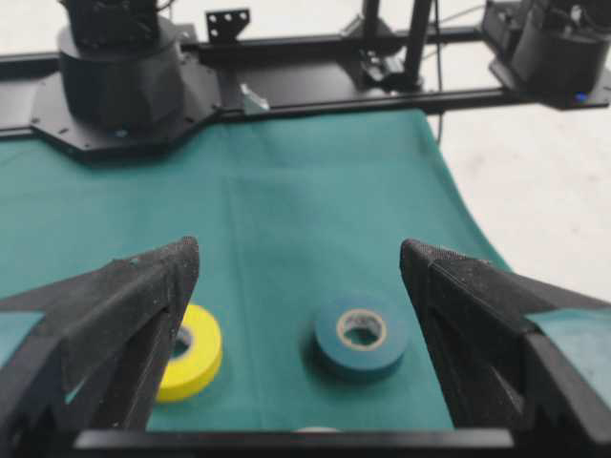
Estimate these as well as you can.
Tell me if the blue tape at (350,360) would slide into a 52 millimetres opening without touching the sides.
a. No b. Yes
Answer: a.
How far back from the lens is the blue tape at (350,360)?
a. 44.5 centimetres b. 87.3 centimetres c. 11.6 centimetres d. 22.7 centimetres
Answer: a.
